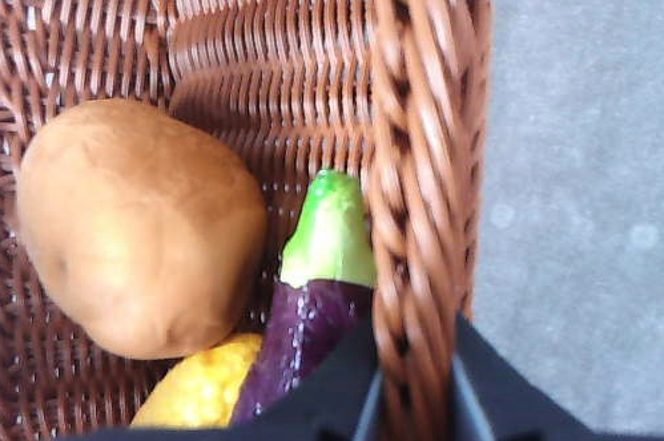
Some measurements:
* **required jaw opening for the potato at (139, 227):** 7 cm
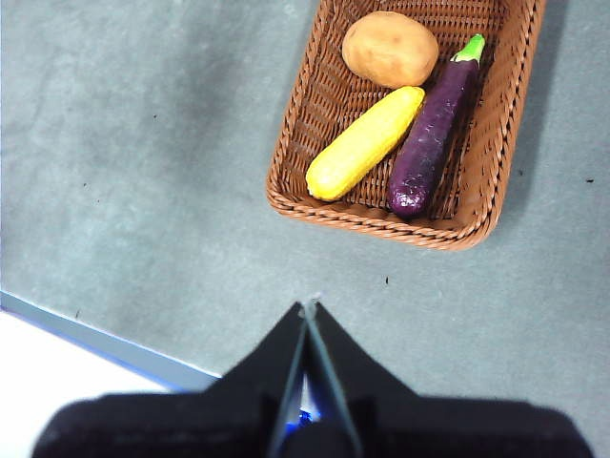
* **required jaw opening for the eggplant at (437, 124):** 3 cm
